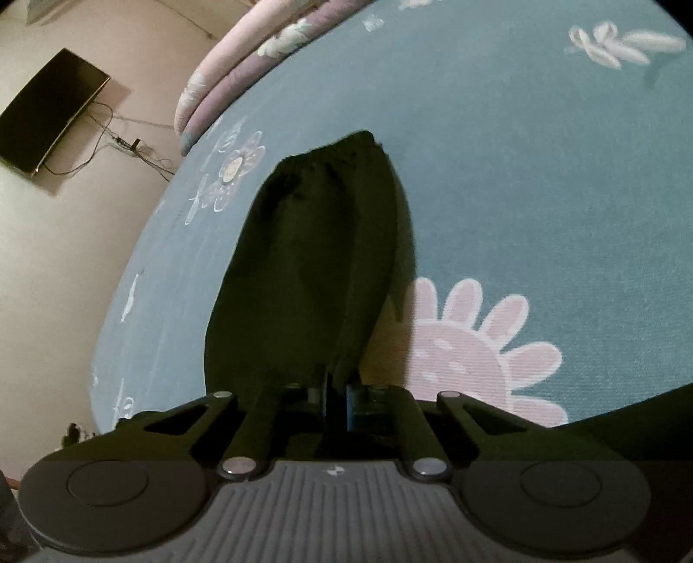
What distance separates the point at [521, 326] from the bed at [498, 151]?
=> 11.2 centimetres
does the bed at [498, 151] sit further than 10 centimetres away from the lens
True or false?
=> True
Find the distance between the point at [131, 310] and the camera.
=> 64.4 centimetres
